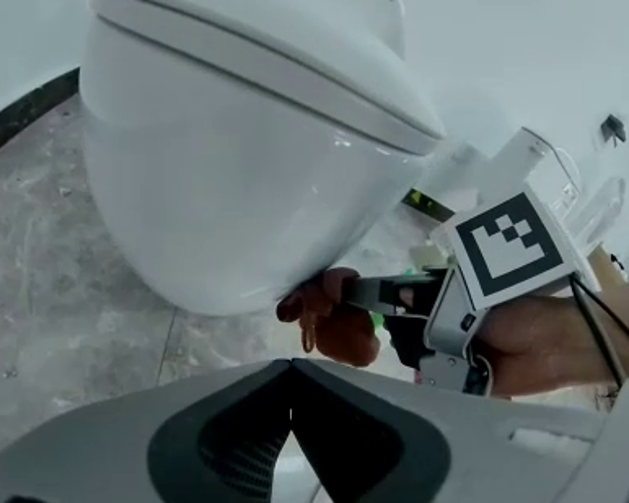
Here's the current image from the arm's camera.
Of point (378, 344) and point (507, 288), the one sitting further away is point (378, 344).
Between point (206, 386) and point (281, 354), the lens is nearest to point (206, 386).
Point (403, 445) is at a depth of 52 mm.
The z-distance from the camera to point (501, 80) is 694 mm.
Point (215, 362) and point (403, 445) sit about 402 mm from each other.
Point (215, 362) has a depth from the camera of 379 mm.
Point (507, 288) and point (281, 354) sit about 408 mm from each other.
